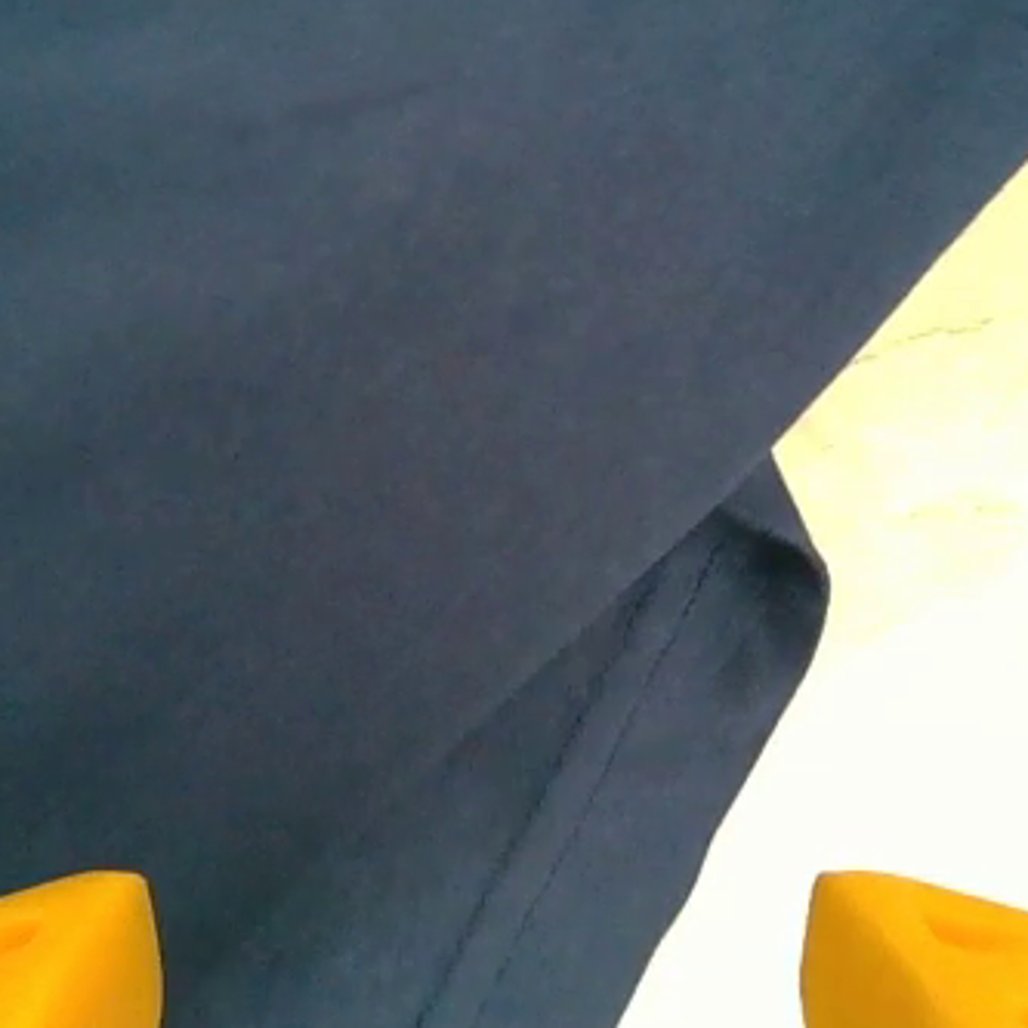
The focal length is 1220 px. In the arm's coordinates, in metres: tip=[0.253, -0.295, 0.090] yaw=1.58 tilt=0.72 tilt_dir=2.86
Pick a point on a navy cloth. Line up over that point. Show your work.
Navy cloth: pixel (189, 251)
Where the gripper would land: (349, 866)
Error right in the picture ~ -0.024 m
Error up in the picture ~ 0.079 m
Picture right, in the arm's axes = (cos(yaw), sin(yaw)) = (cos(1.58), sin(1.58)) = (-0.009, 1.000)
Picture up, in the arm's axes = (-sin(yaw), cos(yaw)) = (-1.000, -0.009)
Move = error right * picture right + error up * picture up = -0.024 * (-0.009, 1.000) + 0.079 * (-1.000, -0.009) = (-0.079, -0.025) m
New position = tip + move = (0.253, -0.295) + (-0.079, -0.025) = (0.174, -0.320) m
Distance to move = sqrt((-0.079)**2 + (-0.025)**2) = 0.083 m
Already lined up (within 0.02 m)? 0.083 >= 0.02, so no
